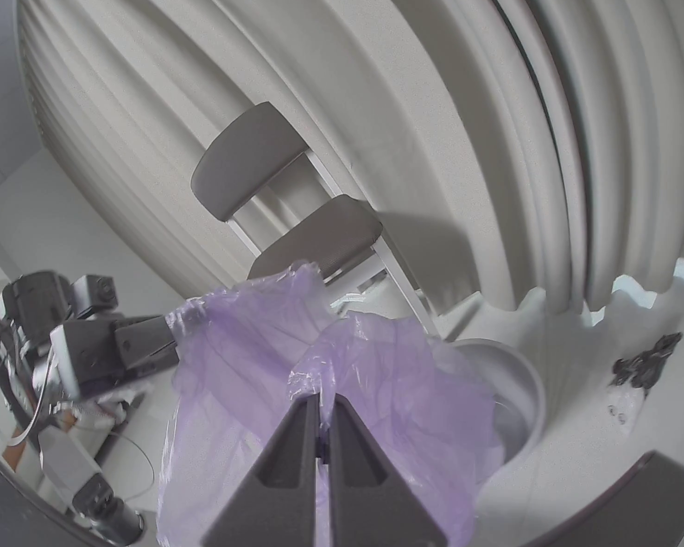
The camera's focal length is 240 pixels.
Point (281, 251) has a depth from the camera of 62.8 centimeters.
Seen from the camera, of point (309, 161) and point (198, 228) the further one is point (198, 228).
The photo places point (343, 57) at a depth of 34.5 centimeters.
In the depth comparison of point (438, 186) and point (222, 190), the closer one is point (438, 186).
